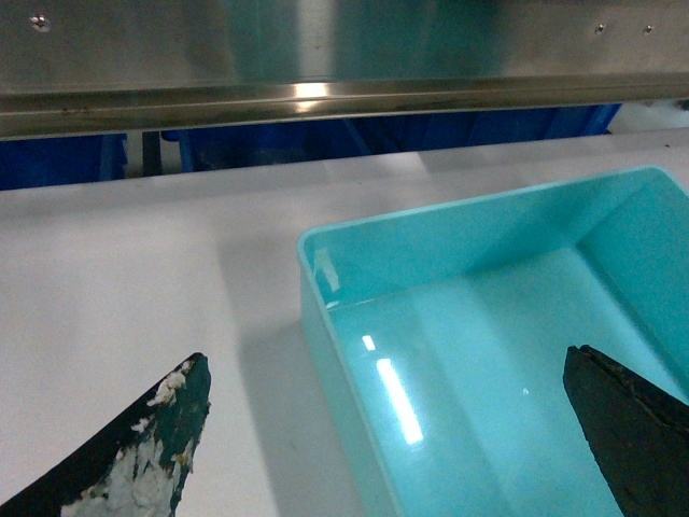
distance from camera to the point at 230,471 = 269 mm.
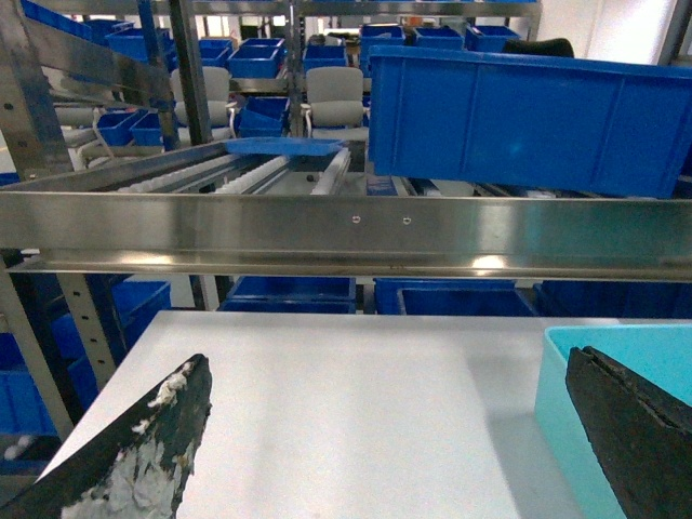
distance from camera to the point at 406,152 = 639 mm.
